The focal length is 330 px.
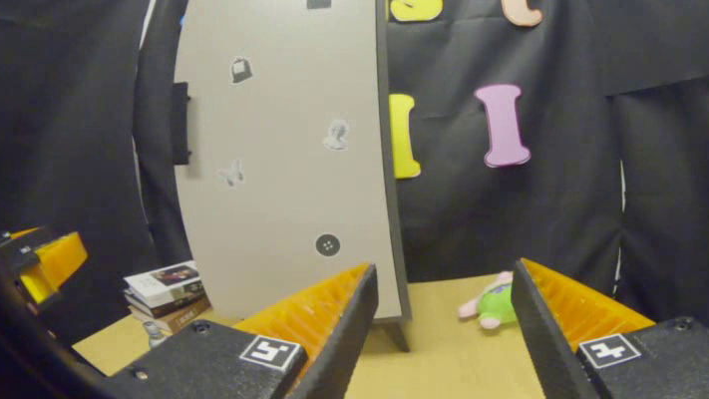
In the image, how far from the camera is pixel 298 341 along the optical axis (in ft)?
0.317

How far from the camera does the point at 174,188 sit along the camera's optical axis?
0.986 m

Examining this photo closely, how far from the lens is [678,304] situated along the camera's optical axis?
59.0cm

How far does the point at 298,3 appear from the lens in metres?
0.411

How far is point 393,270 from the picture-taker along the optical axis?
1.600ft

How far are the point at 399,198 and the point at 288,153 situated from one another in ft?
1.829

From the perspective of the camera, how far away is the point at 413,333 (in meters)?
0.683

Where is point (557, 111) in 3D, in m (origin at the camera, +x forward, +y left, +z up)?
(0.829, -0.645, 0.307)

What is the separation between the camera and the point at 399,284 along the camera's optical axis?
1.623 ft

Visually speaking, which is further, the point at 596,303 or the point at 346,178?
the point at 346,178

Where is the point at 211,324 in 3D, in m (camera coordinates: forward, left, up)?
(0.091, 0.049, -0.048)

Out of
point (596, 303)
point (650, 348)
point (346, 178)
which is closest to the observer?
point (650, 348)

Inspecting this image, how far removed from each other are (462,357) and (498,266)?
1.598 ft

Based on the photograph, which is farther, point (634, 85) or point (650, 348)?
point (634, 85)

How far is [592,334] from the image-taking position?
3.01 inches

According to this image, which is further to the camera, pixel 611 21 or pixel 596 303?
pixel 611 21

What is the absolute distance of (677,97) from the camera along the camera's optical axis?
1.642 ft

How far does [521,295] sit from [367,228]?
13.88 inches

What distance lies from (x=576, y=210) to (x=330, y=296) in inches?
40.70

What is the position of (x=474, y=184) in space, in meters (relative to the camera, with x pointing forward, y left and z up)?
(0.913, -0.359, 0.047)

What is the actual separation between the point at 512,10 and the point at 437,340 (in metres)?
1.155

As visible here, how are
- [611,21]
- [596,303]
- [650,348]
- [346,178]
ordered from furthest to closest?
[611,21]
[346,178]
[596,303]
[650,348]

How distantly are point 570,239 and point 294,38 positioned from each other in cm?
103.9
